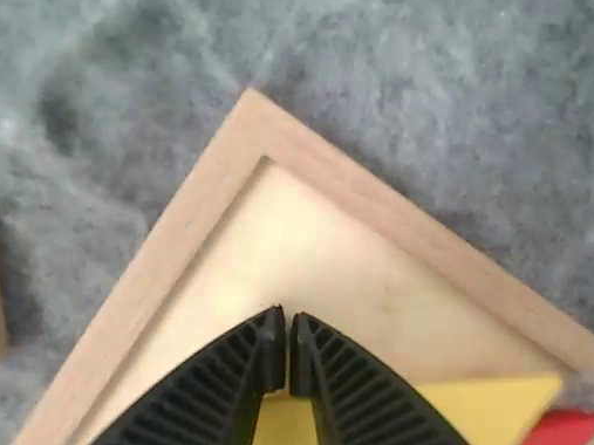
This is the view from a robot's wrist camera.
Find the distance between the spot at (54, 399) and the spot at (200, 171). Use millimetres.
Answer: About 60mm
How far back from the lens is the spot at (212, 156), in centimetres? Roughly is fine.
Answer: About 11cm
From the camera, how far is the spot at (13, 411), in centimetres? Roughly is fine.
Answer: About 12cm
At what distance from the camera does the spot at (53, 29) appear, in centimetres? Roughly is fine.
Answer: About 11cm
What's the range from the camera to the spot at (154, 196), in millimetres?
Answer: About 117mm
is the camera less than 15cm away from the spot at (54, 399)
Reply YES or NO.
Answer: YES
